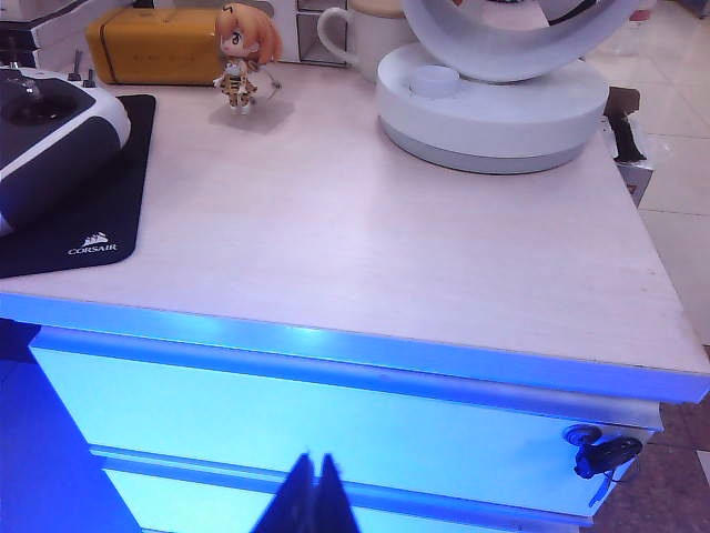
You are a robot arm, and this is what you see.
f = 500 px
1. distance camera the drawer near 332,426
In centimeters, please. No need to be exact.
36 cm.
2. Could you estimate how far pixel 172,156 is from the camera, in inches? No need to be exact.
17 in.
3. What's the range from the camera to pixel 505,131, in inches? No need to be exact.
15 in.
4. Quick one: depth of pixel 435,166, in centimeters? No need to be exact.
43 cm.
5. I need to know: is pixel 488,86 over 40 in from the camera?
No.
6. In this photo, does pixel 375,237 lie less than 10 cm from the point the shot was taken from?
No.
